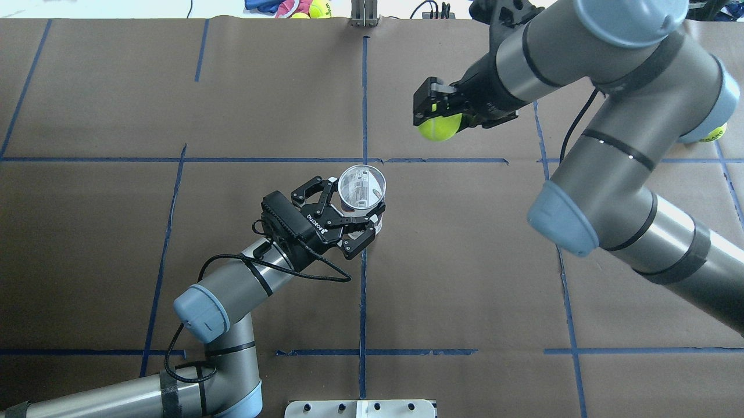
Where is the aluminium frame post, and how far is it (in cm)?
(363, 12), 99.1 cm
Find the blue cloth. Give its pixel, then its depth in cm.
(265, 7), 117.9 cm
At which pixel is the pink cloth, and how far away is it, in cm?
(304, 6), 115.4 cm
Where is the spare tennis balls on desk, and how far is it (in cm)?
(318, 8), 111.0 cm
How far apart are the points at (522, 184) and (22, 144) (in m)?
1.102
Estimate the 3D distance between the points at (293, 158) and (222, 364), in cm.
45.4
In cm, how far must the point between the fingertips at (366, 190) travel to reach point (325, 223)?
9.5
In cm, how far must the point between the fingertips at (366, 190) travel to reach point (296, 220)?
17.7
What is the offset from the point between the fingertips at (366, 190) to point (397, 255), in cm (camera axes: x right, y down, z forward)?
6.0, 12.4, 15.1
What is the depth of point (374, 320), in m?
0.772
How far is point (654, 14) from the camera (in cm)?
31.0
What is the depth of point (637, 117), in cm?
37.6
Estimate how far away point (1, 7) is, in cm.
115.4
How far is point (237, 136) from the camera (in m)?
0.916
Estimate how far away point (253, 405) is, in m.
0.609
